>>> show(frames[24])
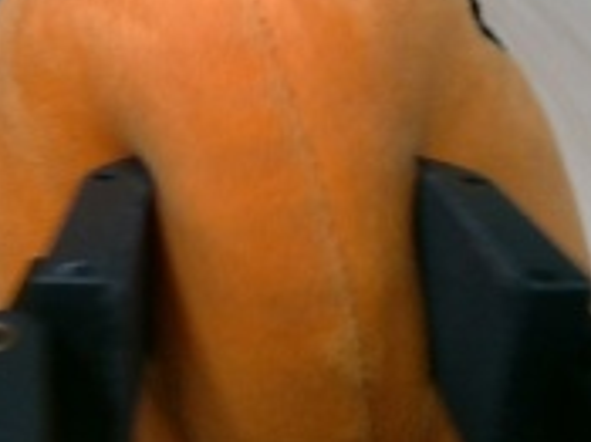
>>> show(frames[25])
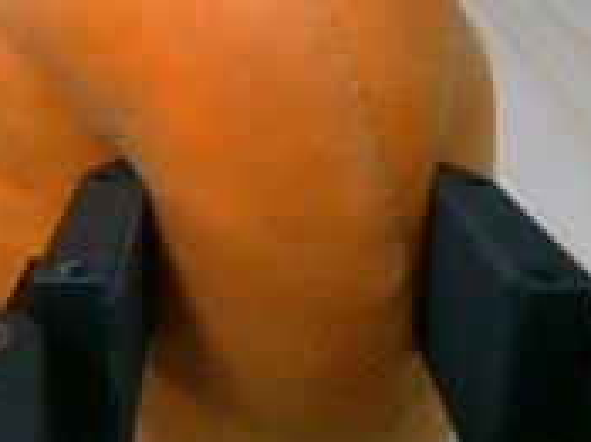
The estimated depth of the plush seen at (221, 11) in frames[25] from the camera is 0.079 m.
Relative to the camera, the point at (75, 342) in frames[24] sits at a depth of 0.069 m.
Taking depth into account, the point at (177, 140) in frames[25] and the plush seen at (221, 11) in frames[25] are 0.015 m apart.
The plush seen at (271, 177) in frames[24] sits 0.081 m from the camera.
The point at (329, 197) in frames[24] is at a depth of 0.082 m.
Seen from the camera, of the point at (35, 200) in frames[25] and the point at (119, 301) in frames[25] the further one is the point at (35, 200) in frames[25].
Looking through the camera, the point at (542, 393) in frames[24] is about 0.074 m away.
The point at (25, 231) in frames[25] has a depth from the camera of 0.101 m.
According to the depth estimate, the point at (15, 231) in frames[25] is 0.101 m from the camera.
